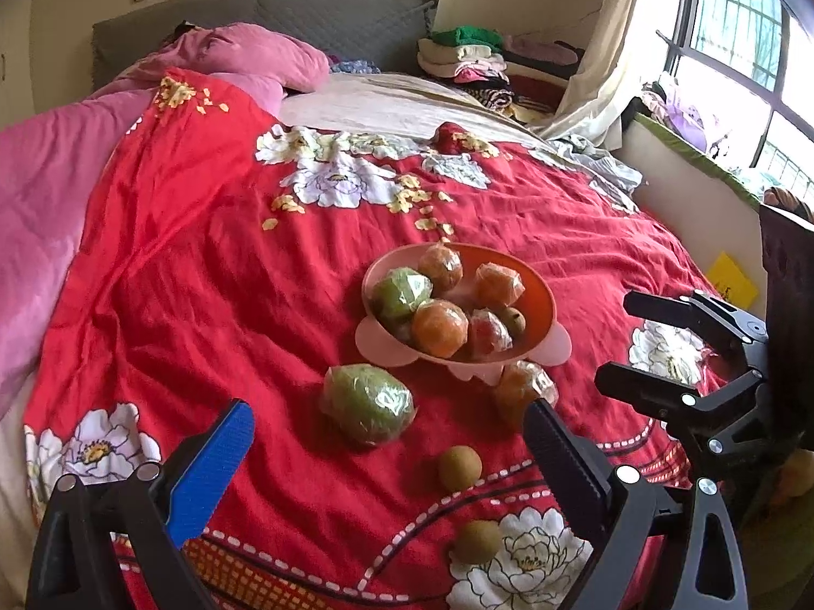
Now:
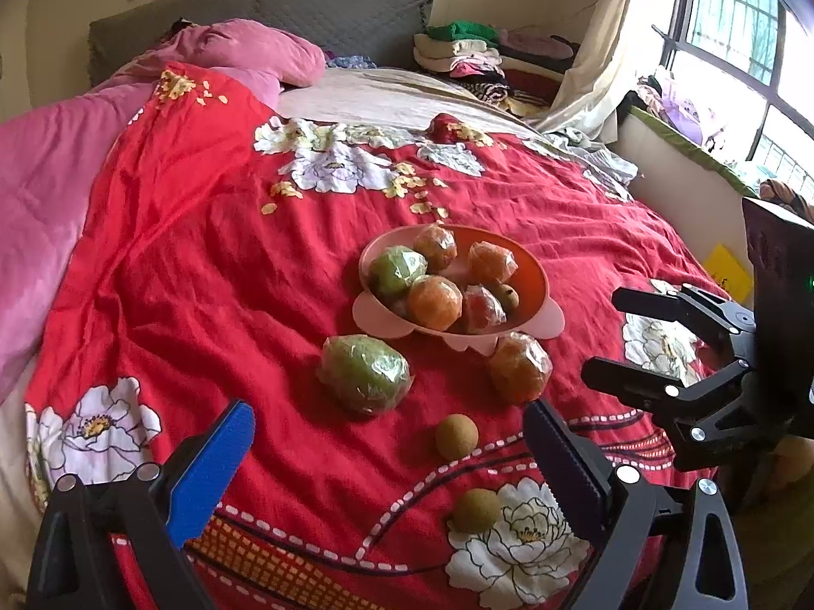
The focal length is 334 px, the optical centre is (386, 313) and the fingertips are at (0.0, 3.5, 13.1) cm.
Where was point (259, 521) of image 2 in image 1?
[262, 553]
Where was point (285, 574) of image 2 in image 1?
[287, 603]
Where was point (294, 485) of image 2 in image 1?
[296, 518]
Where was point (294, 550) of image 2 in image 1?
[296, 581]
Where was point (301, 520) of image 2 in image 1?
[303, 553]
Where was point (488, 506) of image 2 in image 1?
[490, 536]
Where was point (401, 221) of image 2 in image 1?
[406, 239]
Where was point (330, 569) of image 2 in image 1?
[332, 599]
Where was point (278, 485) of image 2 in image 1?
[279, 517]
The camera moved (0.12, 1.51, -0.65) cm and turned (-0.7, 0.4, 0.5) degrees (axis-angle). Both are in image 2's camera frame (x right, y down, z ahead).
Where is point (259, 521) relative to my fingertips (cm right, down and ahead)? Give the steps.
Match in image 1: (262, 553)
Lens distortion: too large to triangulate
Depth by eye ~ 13.5 cm
Right of the camera ~ -6.4 cm
Down from the camera ~ 10.4 cm
Offset = (right, down, depth) - fingertips = (-6.4, 10.4, 13.5) - (0.0, 3.5, 13.1) = (-6.4, 6.9, 0.4) cm
Would closing now pinch that exact spot? no
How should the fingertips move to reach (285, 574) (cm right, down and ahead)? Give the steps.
Match in image 1: (287, 603)
Lens distortion: too large to triangulate
Depth by eye ~ 12.1 cm
Right of the camera ~ -5.0 cm
Down from the camera ~ 12.8 cm
Offset = (right, down, depth) - fingertips = (-5.0, 12.8, 12.1) - (0.0, 3.5, 13.1) = (-5.0, 9.3, -1.0) cm
Would closing now pinch that exact spot? no
